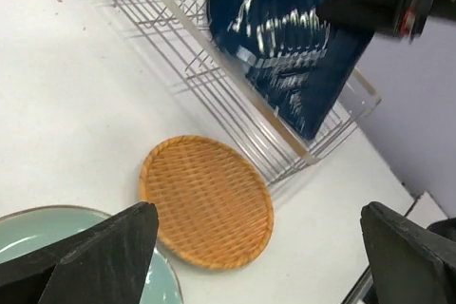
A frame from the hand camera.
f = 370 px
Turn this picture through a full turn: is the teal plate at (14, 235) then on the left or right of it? Left.
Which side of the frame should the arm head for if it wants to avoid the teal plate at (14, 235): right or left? Right.
